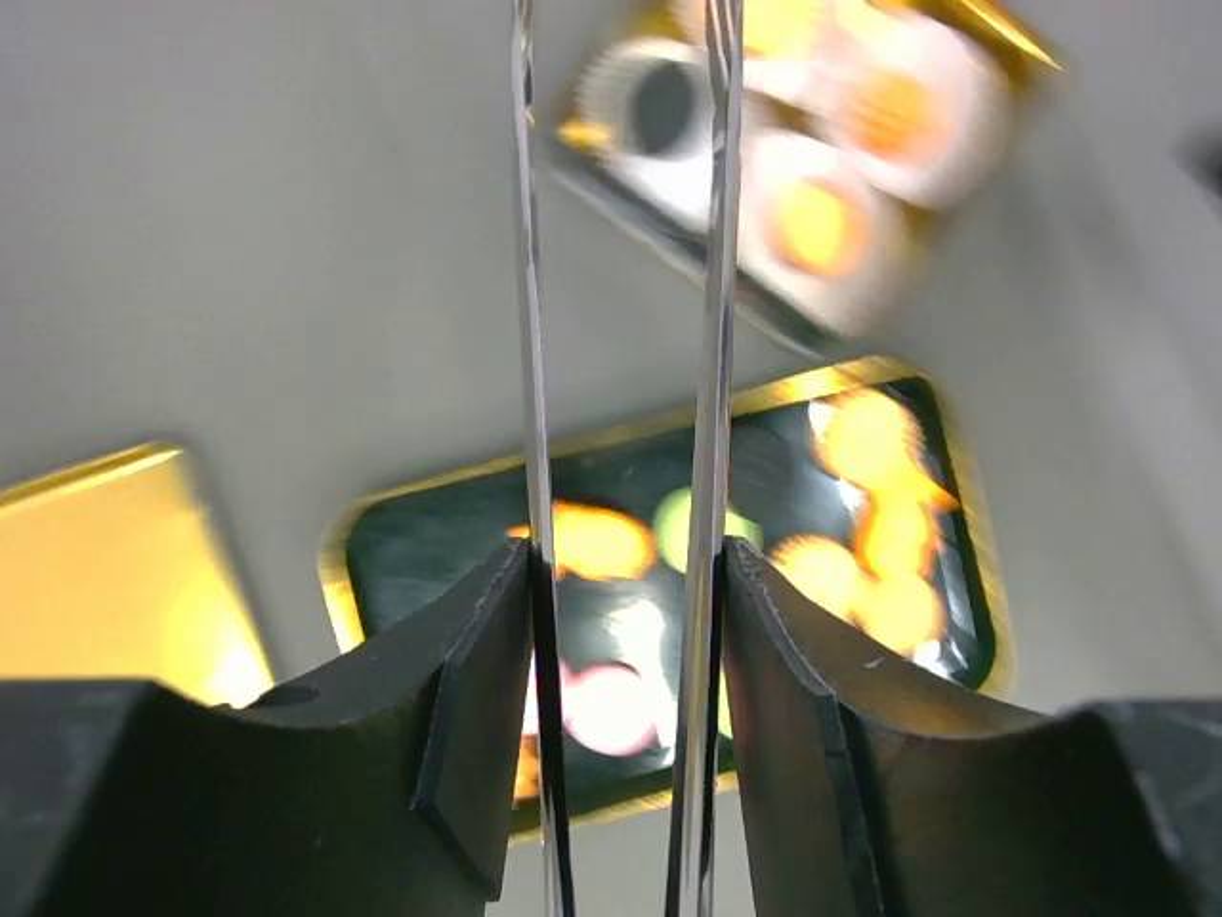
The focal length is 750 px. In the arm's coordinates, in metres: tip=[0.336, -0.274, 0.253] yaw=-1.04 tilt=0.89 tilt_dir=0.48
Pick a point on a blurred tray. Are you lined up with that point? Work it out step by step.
Blurred tray: pixel (411, 545)
Spot straight below the gripper: (601, 505)
Error right in the picture ≈ -0.096 m
Error up in the picture ≈ -0.020 m
Picture right, in the arm's axes = (cos(yaw), sin(yaw)) = (cos(-1.04), sin(-1.04)) = (0.506, -0.862)
Picture up, in the arm's axes = (-sin(yaw), cos(yaw)) = (0.862, 0.506)
Move = error right × picture right + error up × picture up = -0.096 × (0.506, -0.862) + (-0.020) × (0.862, 0.506) = (-0.066, 0.073) m
Goal = tip + move = (0.336, -0.274) + (-0.066, 0.073) = (0.270, -0.201) m
Distance to move = √((-0.066)² + 0.073²) = 0.098 m
Lined up (within 0.02 m)? 0.098 ≥ 0.02, so no
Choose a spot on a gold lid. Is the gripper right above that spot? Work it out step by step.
Gold lid: pixel (105, 575)
Spot straight below the gripper: (601, 505)
Error right in the picture ≈ -0.249 m
Error up in the picture ≈ -0.035 m
Picture right, in the arm's axes = (cos(yaw), sin(yaw)) = (cos(-1.04), sin(-1.04)) = (0.506, -0.862)
Picture up, in the arm's axes = (-sin(yaw), cos(yaw)) = (0.862, 0.506)
Move = error right × picture right + error up × picture up = -0.249 × (0.506, -0.862) + (-0.035) × (0.862, 0.506) = (-0.156, 0.197) m
Goal = tip + move = (0.336, -0.274) + (-0.156, 0.197) = (0.180, -0.077) m
Distance to move = √((-0.156)² + 0.197²) = 0.251 m
Lined up (within 0.02 m)? 0.251 ≥ 0.02, so no
